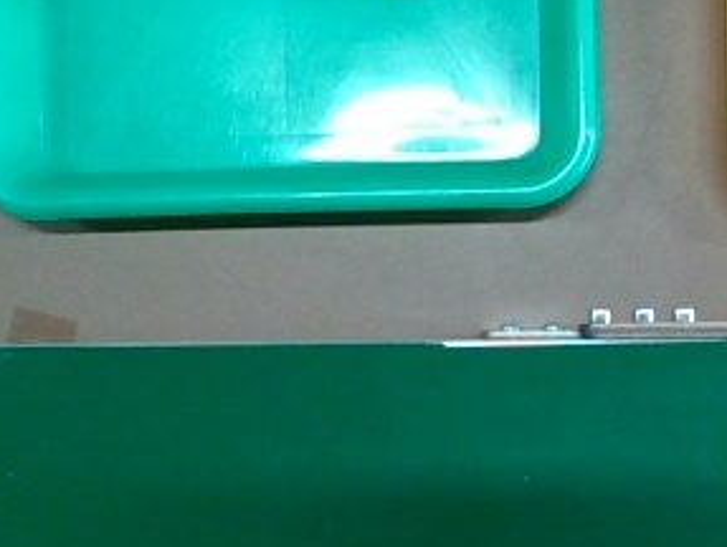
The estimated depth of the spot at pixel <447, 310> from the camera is 0.400 metres.
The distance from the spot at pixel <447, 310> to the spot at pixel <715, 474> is 0.128 metres.
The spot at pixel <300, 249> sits 0.411 metres from the camera.
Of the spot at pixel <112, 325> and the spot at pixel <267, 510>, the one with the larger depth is the spot at pixel <112, 325>.
